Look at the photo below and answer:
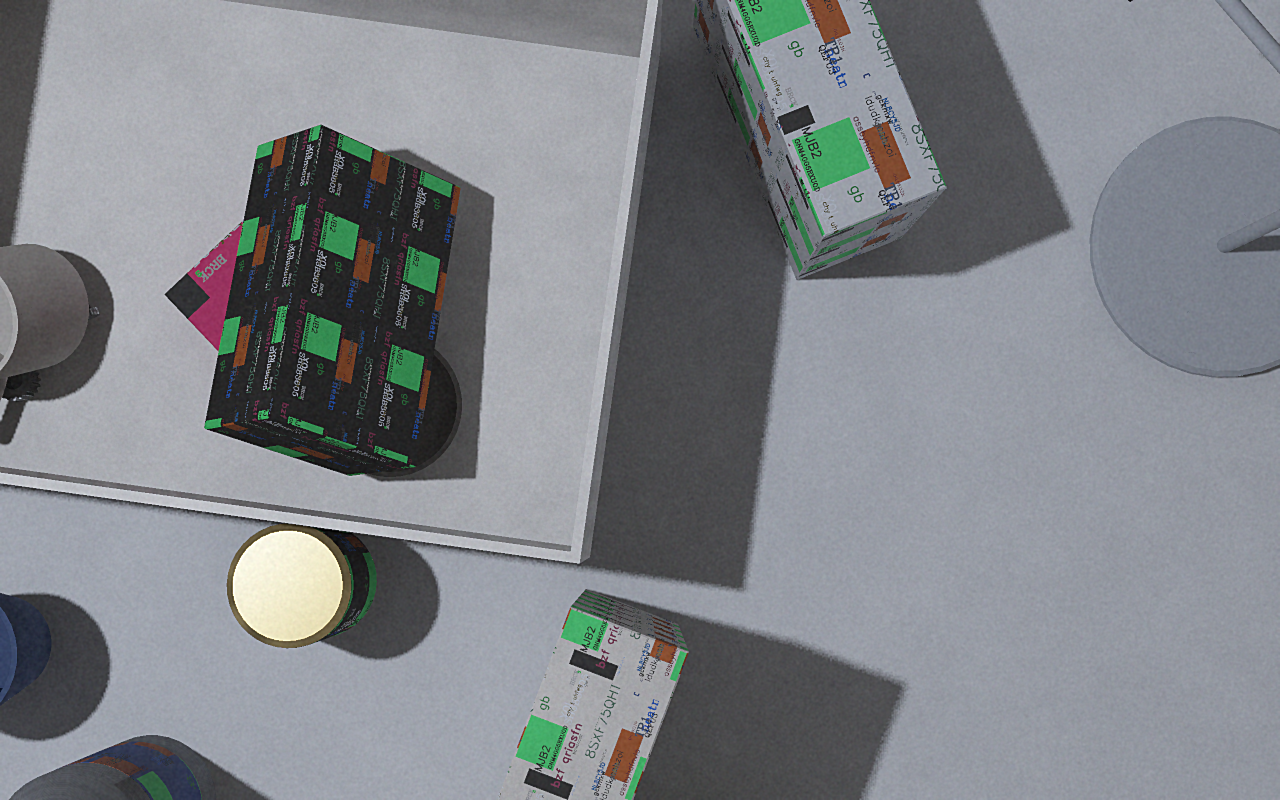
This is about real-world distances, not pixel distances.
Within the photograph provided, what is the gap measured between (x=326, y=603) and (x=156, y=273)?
0.252 meters

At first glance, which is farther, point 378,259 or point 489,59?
point 489,59

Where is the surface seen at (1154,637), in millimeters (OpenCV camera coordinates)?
(299, 138, 1285)

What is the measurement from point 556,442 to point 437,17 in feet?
0.835

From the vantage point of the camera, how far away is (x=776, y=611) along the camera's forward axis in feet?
4.217

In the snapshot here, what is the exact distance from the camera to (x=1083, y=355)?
4.245 feet

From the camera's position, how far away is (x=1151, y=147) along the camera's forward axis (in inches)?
50.66

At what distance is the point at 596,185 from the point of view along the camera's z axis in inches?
51.05

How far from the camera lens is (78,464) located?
1287 mm

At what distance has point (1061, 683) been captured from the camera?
1.283m

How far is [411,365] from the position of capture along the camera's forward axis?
1.209 m

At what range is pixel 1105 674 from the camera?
128.3 cm

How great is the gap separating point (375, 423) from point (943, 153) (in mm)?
375

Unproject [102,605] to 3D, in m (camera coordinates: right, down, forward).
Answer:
(-0.313, 0.120, 1.286)

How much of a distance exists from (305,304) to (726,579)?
0.987ft

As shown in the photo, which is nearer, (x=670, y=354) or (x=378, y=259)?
(x=378, y=259)

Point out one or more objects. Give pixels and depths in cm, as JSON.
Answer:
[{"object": "box", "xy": [334, 304], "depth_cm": 117.7}]
